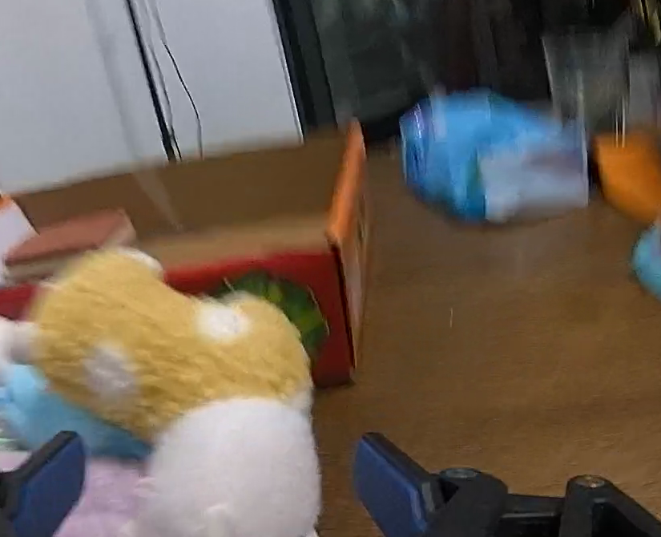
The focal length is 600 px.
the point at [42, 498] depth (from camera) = 9.7 cm
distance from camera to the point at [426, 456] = 22.7 cm
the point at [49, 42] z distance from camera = 152.6 cm
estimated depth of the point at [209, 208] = 48.5 cm
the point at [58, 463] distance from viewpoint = 10.8 cm
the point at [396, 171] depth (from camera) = 56.9 cm
